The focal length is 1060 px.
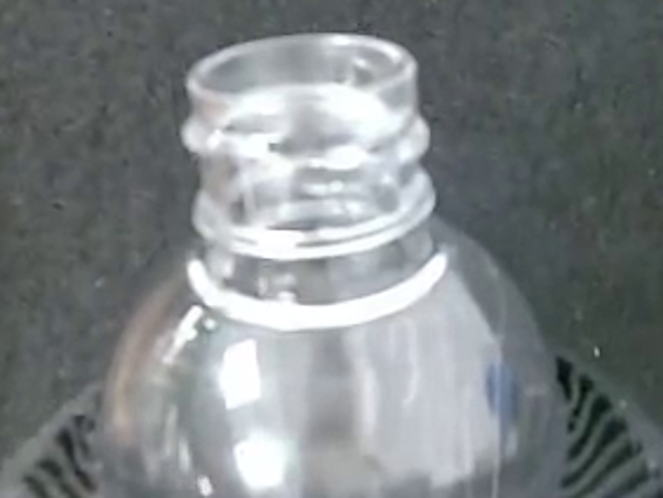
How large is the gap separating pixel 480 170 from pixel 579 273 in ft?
0.08

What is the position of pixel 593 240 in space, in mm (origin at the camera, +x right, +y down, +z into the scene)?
(44, -1, 176)

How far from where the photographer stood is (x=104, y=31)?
0.647 feet

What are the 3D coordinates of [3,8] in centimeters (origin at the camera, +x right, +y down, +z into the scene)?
(-6.0, -4.4, 20.1)

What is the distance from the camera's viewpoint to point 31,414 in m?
0.18

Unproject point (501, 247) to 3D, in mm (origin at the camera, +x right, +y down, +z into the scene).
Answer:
(29, 0, 177)

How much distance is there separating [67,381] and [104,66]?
5.7cm

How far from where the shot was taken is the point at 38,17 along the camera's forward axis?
19.9 centimetres

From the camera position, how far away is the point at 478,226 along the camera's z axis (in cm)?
17.9

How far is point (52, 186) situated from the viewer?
190mm

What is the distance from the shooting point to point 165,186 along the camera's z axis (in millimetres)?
188

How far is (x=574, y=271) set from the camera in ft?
0.57

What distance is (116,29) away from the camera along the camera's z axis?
0.647 feet

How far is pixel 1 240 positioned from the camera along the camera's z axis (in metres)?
0.19
